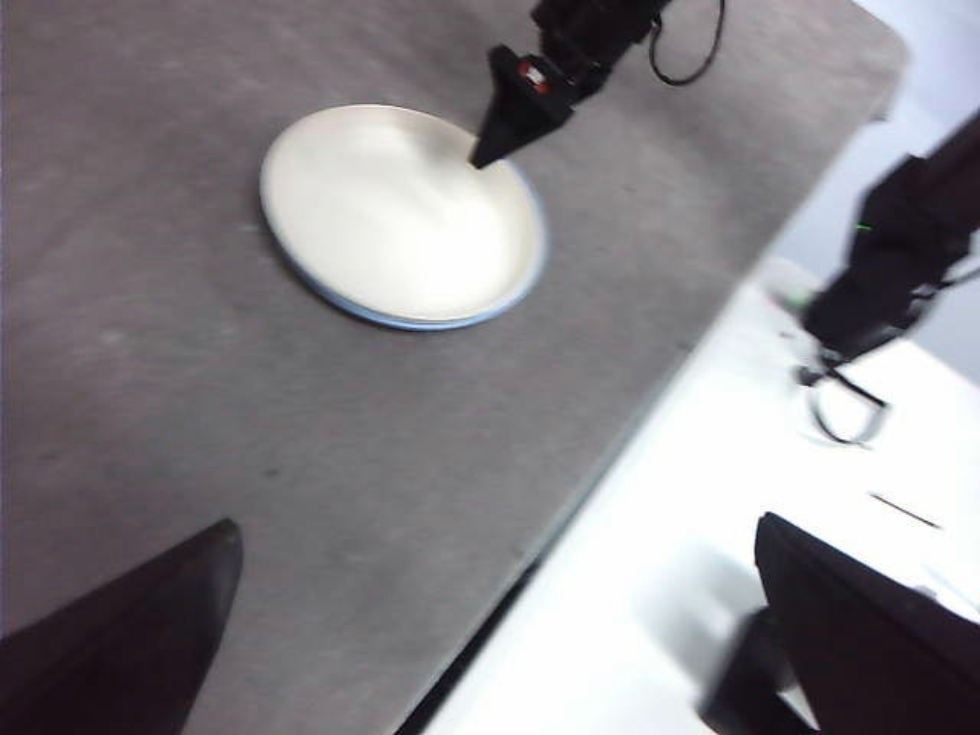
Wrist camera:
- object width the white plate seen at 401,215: 9 in
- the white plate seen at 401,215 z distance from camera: 21 in
